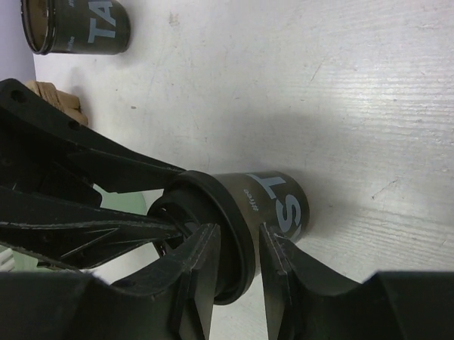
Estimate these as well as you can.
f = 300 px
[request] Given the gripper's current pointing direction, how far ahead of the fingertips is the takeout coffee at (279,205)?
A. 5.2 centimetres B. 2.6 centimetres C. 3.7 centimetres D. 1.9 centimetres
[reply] C
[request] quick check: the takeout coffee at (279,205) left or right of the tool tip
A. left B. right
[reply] B
